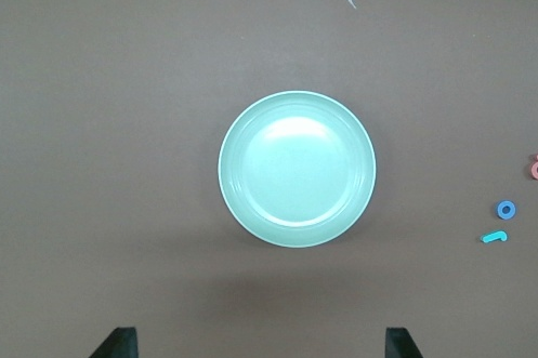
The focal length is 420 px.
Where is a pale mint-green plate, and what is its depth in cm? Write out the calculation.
Position in the image: (297, 159)
Edges: (219, 169), (375, 169)
Size in the image = 375 - 219 = 156 px
Physical size ≈ 19.6 cm
Distance from the camera = focal length · physical size / size in the image = 420 · 19.6 / 156 = 52.8 cm
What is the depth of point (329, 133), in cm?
54.3
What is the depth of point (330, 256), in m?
0.563
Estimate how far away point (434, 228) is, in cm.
56.4
